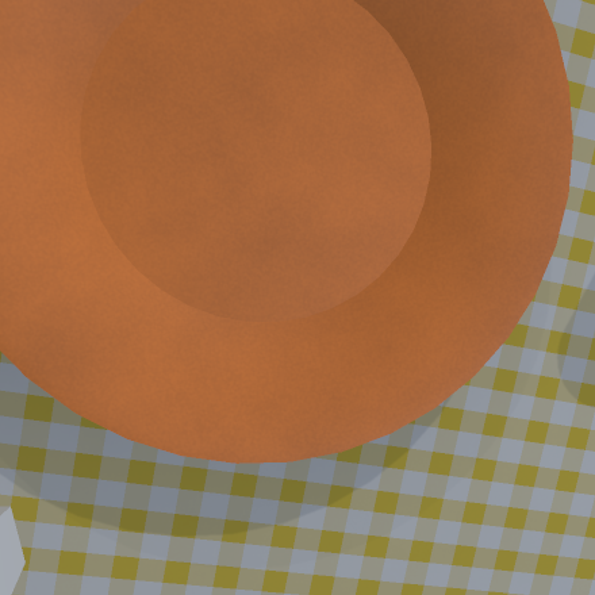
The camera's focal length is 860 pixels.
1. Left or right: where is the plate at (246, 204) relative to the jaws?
Left.
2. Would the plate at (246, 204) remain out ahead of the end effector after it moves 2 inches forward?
Yes.
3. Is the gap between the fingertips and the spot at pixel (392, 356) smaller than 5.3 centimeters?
No.
